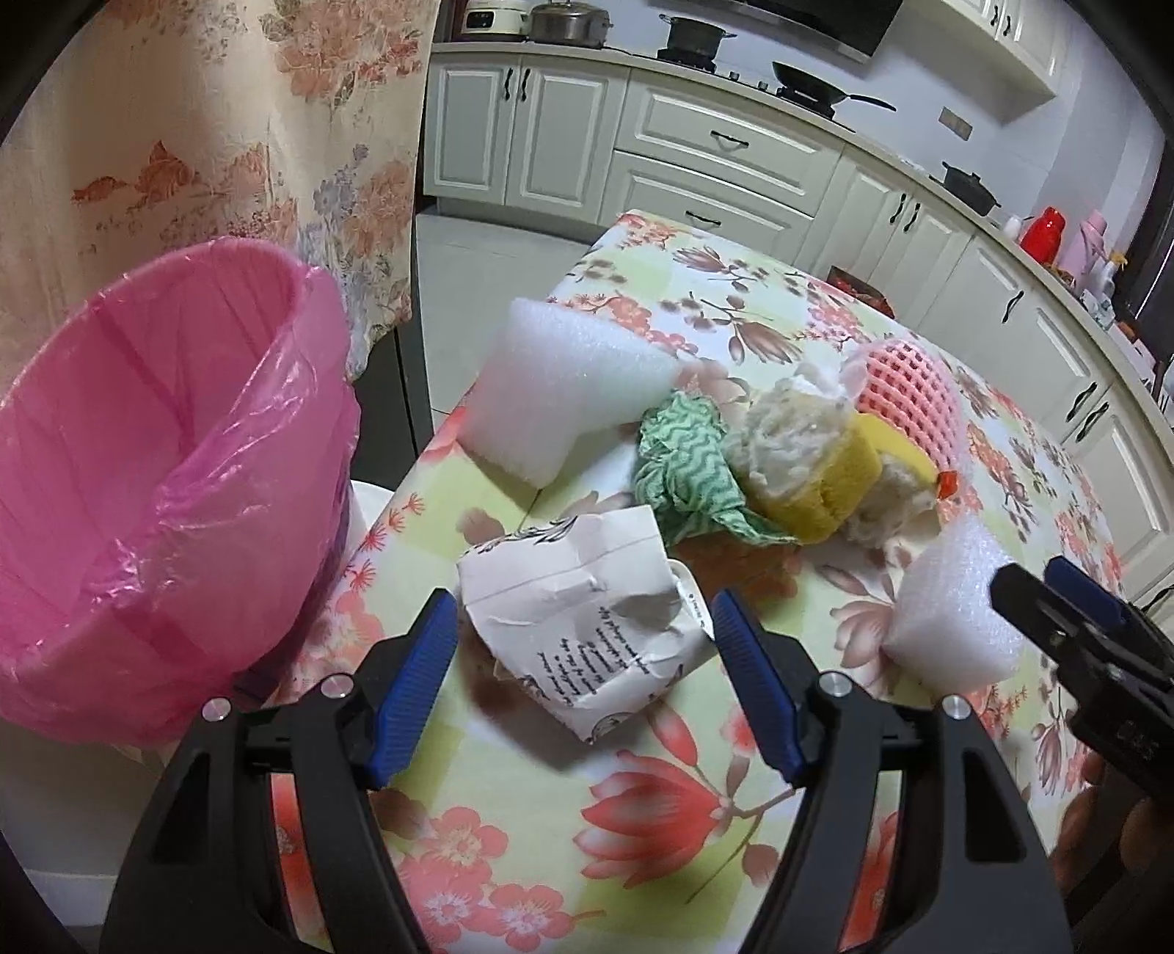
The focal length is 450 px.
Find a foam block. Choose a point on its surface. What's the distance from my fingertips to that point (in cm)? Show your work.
Where the fingertips would meet: at (583, 601), depth ≈ 13.1 cm
Foam block: at (560, 376), depth ≈ 16.9 cm
Forward = object depth − fingertip depth = 16.9 − 13.1 = 3.8 cm
Right of the fingertips ≈ -0.9 cm
Down from the fingertips ≈ -7.6 cm
Distance = √(forward² + right² + down²) = √(3.8² + (-0.9)² + (-7.6)²) = 8.5 cm
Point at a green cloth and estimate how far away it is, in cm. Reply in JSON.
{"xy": [687, 481], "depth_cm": 16.8}
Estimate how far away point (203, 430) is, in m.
0.242
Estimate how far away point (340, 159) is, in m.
0.302
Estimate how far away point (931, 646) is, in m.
0.142
